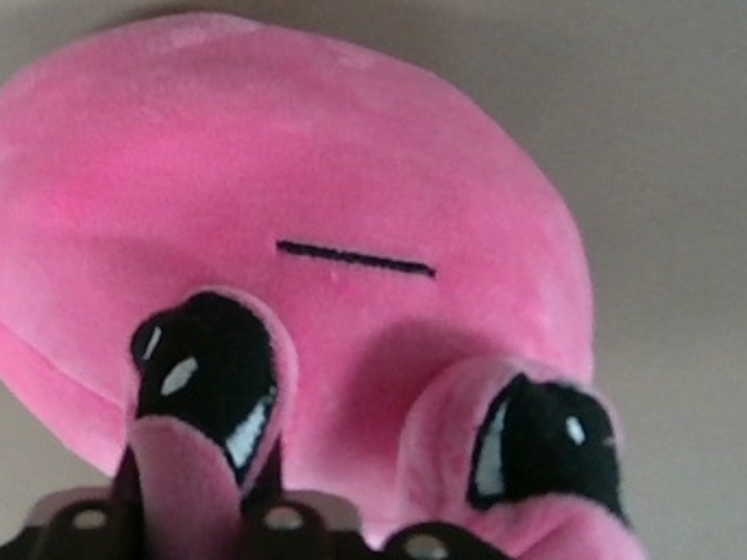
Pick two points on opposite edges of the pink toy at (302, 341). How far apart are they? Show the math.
Real size ≈ 13.7 cm
Opposite edges: (20, 398), (588, 285)
Apparent size = √((588 − 20)² + (398 − 285)²) = 579 px
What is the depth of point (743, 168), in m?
0.327
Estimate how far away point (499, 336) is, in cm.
17.8
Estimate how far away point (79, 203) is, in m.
0.188
